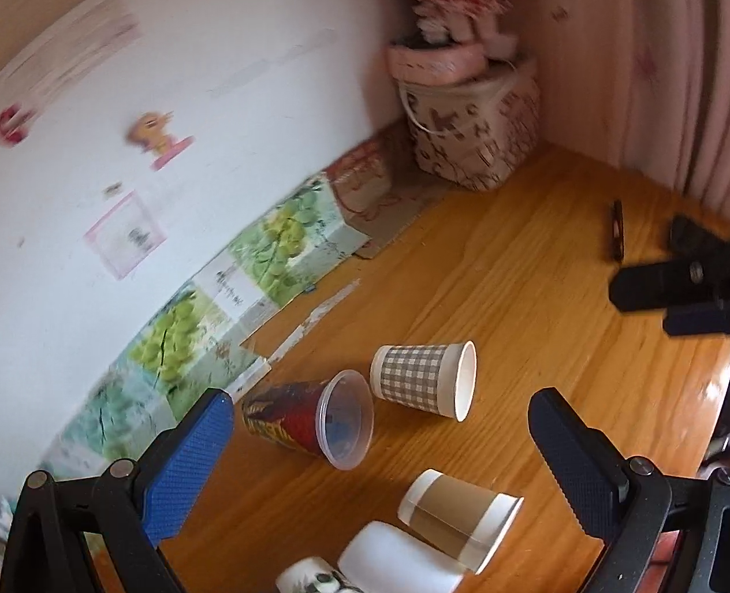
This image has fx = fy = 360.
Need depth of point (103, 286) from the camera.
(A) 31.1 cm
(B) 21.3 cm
A
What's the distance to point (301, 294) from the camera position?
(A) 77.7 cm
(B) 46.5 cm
B
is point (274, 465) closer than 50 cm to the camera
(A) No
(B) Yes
B
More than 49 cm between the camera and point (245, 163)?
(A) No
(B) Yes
A
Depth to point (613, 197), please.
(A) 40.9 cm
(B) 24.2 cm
A
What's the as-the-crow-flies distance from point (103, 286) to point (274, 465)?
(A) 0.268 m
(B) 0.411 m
A
